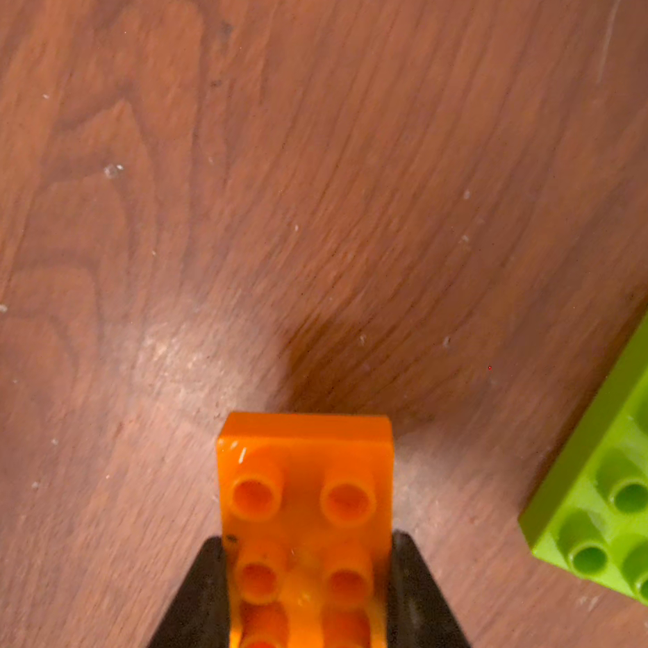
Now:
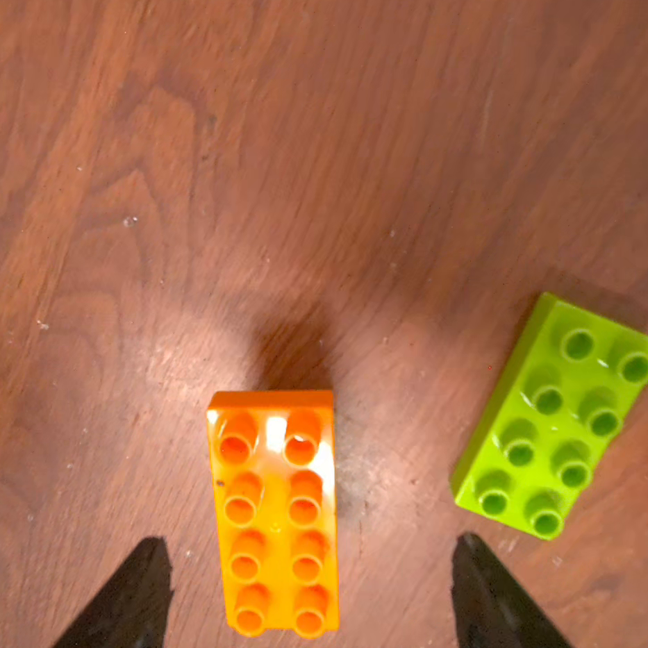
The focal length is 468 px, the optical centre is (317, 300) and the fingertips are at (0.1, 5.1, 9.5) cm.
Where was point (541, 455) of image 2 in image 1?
out of view
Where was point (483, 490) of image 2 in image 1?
[576, 542]
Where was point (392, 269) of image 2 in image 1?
[463, 243]
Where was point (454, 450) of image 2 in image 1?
[529, 482]
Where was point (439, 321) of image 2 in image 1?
[522, 315]
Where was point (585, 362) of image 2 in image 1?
out of view
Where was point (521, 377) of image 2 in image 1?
[635, 394]
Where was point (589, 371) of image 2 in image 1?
out of view
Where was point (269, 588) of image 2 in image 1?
out of view
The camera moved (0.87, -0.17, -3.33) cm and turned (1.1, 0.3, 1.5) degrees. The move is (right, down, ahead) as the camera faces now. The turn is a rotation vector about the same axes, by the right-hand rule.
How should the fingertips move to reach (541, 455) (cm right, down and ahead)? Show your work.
Match in image 1: out of view, so can't triangulate
Depth by eye ≈ 13.3 cm
Right of the camera ≈ 6.4 cm
Down from the camera ≈ 4.1 cm
From the fingertips = (right, down, depth) - fingertips = (6.4, 4.1, 13.3) - (0.1, 5.1, 9.5) = (6.3, -1.0, 3.8) cm
If I closed now, would that point be between the fingertips? no
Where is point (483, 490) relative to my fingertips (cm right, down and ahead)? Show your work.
Match in image 1: (576, 542)
Lens distortion: small
Corrected for the turn = (576, 542) rotated by (-1.1, -0.3, -1.5) degrees = (582, 546)
Shift in x = 582 - 483 = 99 px
Pixels from centre = 582 - 317 = 265 px
Depth = (focal length · move right - pixels from centre · move ahead) / shift = (468 · 0.87 - 265 · (-3.33)) / 99 = (407.16 - (-882.45)) / 99 = 1289.61 / 99 = 13.0 cm
Right of the camera ≈ 4.6 cm
Down from the camera ≈ 4.9 cm
From the fingertips = (right, down, depth) - fingertips = (4.6, 4.9, 13.0) - (0.1, 5.1, 9.5) = (4.5, -0.2, 3.5) cm
If I closed now, would that point be between the fingertips? no
